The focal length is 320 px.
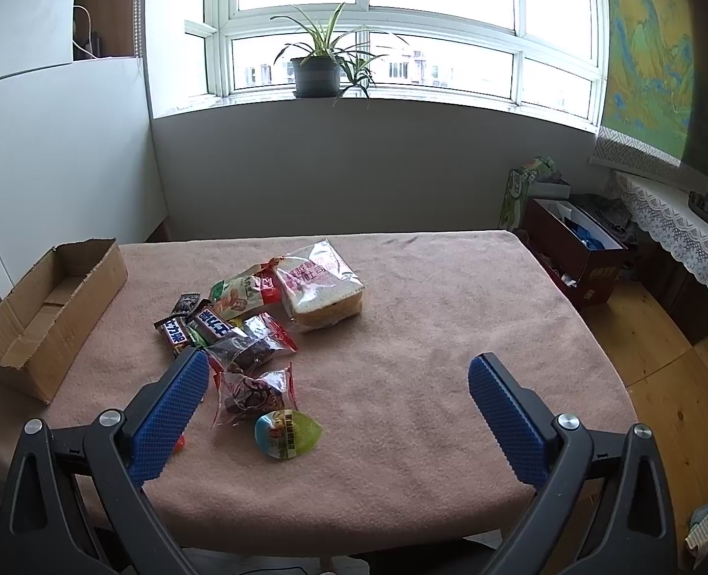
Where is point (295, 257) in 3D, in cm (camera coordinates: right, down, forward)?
(-7.2, -3.6, 37.7)

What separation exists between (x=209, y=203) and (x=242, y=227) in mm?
131

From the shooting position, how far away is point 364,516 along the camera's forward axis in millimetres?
183

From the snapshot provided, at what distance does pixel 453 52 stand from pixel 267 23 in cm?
95.9

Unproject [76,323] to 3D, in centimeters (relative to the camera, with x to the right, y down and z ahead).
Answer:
(-32.9, 5.2, 26.6)

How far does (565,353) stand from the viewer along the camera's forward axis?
0.294 metres

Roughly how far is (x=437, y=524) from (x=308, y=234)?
0.879 metres

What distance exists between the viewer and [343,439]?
23.5 cm

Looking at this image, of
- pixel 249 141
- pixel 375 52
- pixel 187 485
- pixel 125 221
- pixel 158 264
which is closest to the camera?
pixel 187 485

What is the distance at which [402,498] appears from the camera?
0.636 feet

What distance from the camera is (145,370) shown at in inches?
10.52

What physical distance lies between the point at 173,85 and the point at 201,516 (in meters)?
1.141

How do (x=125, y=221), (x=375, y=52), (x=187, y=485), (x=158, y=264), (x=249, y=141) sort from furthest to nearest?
1. (x=375, y=52)
2. (x=249, y=141)
3. (x=125, y=221)
4. (x=158, y=264)
5. (x=187, y=485)

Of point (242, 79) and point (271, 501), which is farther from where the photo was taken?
point (242, 79)

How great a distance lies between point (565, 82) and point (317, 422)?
2212 mm

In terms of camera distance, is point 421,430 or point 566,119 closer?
point 421,430

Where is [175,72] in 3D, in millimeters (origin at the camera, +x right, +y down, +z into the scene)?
(-601, -724, 755)

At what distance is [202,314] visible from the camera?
319 mm

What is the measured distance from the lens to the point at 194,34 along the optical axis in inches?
35.94

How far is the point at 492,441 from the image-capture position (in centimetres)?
22.6

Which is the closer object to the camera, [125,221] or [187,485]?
[187,485]

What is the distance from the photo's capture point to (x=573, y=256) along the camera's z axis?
2.156 feet

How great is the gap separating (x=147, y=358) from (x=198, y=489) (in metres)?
0.163
